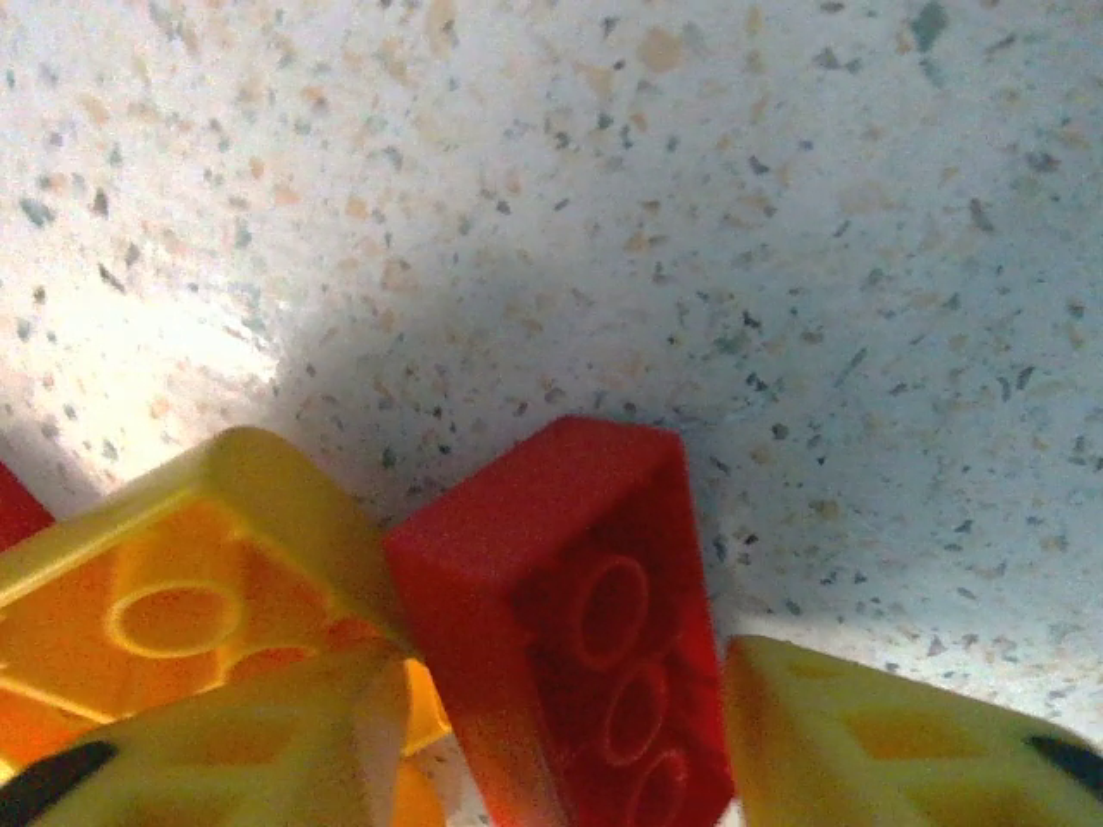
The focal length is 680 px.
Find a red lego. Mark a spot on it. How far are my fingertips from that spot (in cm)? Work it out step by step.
Where the fingertips would meet: pixel (564, 670), depth ≈ 9.3 cm
Red lego: pixel (548, 578), depth ≈ 6.7 cm
Ahead = object depth − fingertip depth = 6.7 − 9.3 = -2.6 cm
Right of the fingertips ≈ -0.2 cm
Down from the fingertips ≈ -1.9 cm
Distance = √(ahead² + right² + down²) = √((-2.6)² + (-0.2)² + (-1.9)²) = 3.2 cm
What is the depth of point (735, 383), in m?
0.087
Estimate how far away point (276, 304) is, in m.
0.091
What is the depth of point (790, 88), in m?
0.072
